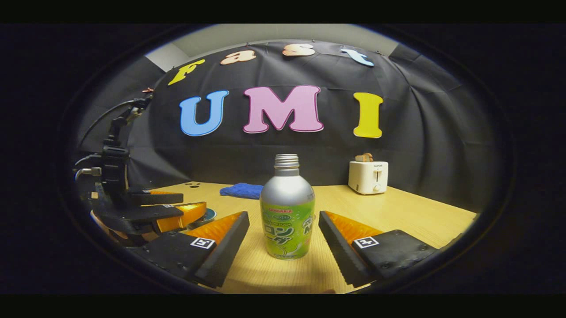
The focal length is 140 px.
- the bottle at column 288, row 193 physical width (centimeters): 6.1
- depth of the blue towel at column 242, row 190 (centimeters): 56.0
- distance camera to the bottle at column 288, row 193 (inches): 5.7
